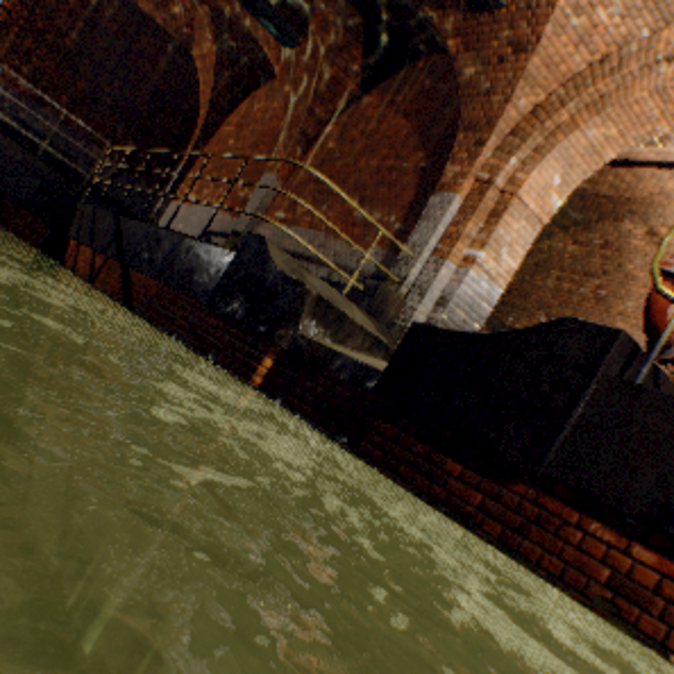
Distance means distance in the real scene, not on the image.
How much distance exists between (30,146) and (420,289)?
10473 millimetres

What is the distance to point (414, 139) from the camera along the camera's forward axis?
37.3ft

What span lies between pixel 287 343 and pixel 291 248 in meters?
5.58

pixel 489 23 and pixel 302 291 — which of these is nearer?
pixel 302 291

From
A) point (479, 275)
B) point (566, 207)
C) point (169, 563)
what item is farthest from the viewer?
point (566, 207)

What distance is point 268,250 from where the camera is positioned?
309 inches

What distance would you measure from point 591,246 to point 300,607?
10618 mm

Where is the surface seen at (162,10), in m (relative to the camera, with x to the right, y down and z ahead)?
(-3.81, -6.96, 16.16)

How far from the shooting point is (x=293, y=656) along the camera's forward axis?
16.1 feet

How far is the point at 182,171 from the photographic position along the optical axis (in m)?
17.5

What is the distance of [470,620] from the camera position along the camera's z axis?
4144mm

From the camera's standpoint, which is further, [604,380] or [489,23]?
[489,23]

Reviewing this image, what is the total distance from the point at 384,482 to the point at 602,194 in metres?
9.28

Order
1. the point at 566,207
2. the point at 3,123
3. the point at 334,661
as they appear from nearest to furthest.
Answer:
the point at 334,661, the point at 566,207, the point at 3,123

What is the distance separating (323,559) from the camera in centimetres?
519

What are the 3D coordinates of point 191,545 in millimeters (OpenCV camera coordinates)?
(-1395, 2008, 6718)

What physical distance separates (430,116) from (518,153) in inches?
95.3

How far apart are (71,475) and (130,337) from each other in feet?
6.44

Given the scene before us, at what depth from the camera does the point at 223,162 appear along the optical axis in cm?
1635

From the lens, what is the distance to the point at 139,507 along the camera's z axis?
24.1ft

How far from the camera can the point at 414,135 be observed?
1144 cm

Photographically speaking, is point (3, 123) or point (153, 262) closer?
point (153, 262)

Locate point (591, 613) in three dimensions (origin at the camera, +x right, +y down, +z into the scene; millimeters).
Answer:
(1188, 1312, 3367)
